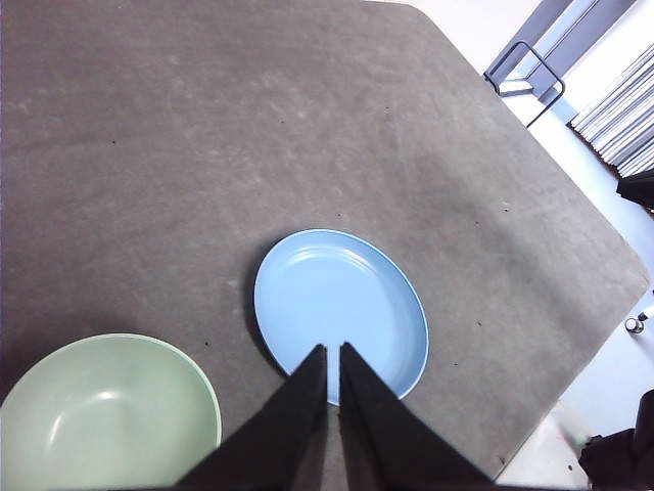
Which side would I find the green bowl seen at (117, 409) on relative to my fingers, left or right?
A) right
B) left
B

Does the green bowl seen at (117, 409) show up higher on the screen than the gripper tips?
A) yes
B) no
B

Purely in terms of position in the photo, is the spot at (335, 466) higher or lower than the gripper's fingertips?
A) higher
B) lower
B

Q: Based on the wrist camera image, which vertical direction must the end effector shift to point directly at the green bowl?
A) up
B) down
B

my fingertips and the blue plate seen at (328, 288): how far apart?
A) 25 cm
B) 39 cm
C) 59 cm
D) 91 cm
B

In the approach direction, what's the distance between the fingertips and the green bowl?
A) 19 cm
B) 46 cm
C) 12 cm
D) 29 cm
A

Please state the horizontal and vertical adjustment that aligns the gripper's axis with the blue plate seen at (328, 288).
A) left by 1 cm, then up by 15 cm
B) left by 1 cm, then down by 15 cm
B

